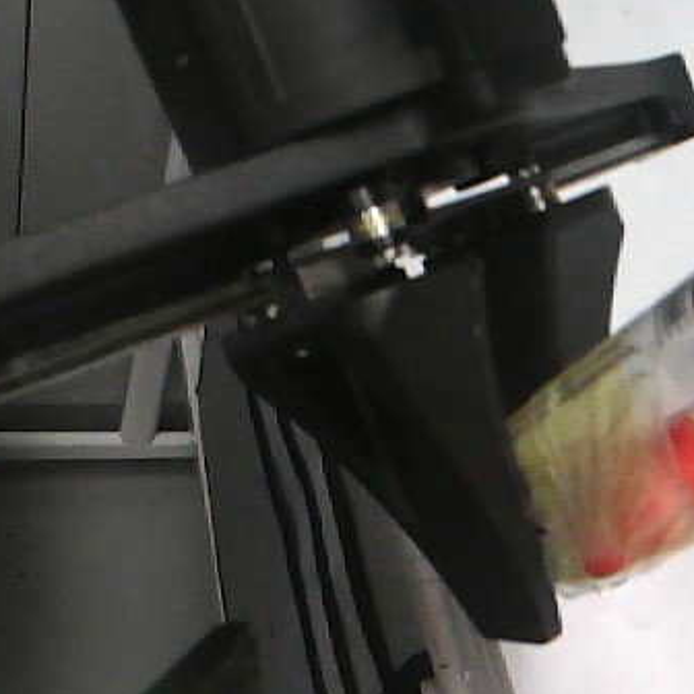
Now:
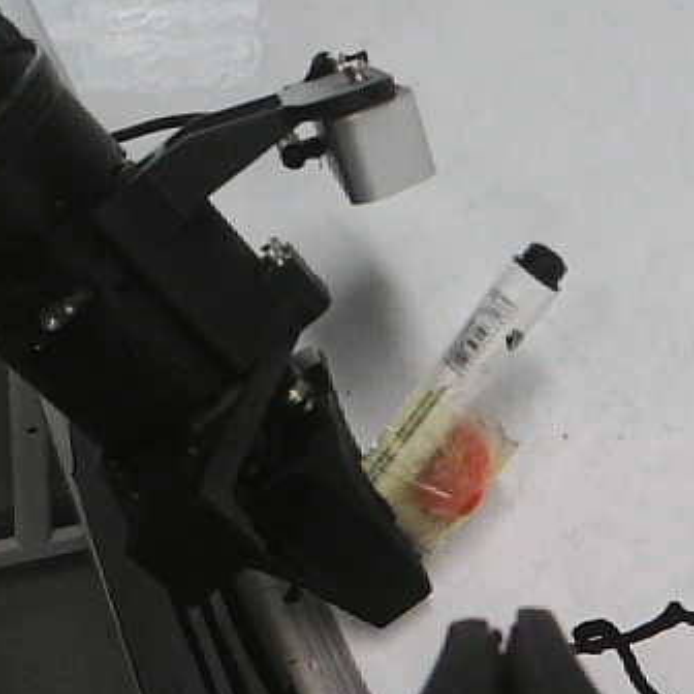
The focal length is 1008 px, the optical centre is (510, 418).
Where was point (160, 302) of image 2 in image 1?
moved
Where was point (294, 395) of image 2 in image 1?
moved
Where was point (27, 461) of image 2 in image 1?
[146, 362]
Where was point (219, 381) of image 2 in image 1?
moved
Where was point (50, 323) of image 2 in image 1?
moved
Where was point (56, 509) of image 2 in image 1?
[167, 412]
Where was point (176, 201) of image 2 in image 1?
moved
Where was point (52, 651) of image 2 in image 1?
[134, 550]
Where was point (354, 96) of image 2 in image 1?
moved
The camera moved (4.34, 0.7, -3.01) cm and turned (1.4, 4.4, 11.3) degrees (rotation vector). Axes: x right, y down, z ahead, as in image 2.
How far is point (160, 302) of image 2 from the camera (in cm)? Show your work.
In image 1: it moved, so can't triangulate
Estimated depth ≈ 24.0 cm
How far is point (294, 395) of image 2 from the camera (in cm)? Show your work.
In image 1: it moved, so can't triangulate
Estimated depth ≈ 26.2 cm
